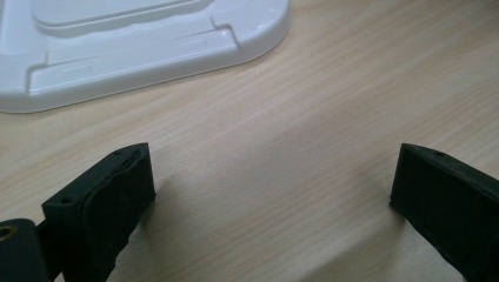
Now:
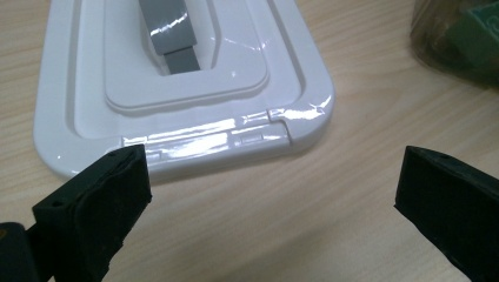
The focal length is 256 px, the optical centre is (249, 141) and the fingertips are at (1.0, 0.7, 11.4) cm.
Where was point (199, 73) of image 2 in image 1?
out of view
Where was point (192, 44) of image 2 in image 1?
out of view
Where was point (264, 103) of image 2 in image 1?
[209, 14]
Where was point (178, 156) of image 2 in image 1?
[110, 70]
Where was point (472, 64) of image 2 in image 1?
out of view
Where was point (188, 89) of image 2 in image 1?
[124, 5]
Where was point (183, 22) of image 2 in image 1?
out of view
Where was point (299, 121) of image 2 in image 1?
[247, 24]
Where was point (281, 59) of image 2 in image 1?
out of view
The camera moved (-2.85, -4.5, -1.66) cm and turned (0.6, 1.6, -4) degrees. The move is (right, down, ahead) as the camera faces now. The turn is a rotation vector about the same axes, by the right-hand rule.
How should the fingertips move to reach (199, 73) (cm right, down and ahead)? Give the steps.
Same point in image 1: out of view, so can't triangulate
Depth ≈ 15.4 cm
Right of the camera = (x - centre x) · depth / focal length = (199 - 249) · 15.4 / 256 = -3.0 cm
Down from the camera = (y - centre y) · depth / focal length = (73 - 141) · 15.4 / 256 = -4.1 cm
Offset = (right, down, depth) - fingertips = (-3.0, -4.1, 15.4) - (1.0, 0.7, 11.4) = (-4.0, -4.8, 4.0) cm
Is that point where the fingertips would close? no
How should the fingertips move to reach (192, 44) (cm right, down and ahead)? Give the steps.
Same point in image 1: out of view, so can't triangulate
Depth ≈ 14.8 cm
Right of the camera = (x - centre x) · depth / focal length = (192 - 249) · 14.8 / 256 = -3.3 cm
Down from the camera = (y - centre y) · depth / focal length = (44 - 141) · 14.8 / 256 = -5.6 cm
Offset = (right, down, depth) - fingertips = (-3.3, -5.6, 14.8) - (1.0, 0.7, 11.4) = (-4.3, -6.3, 3.4) cm
Is that point where the fingertips would close? no
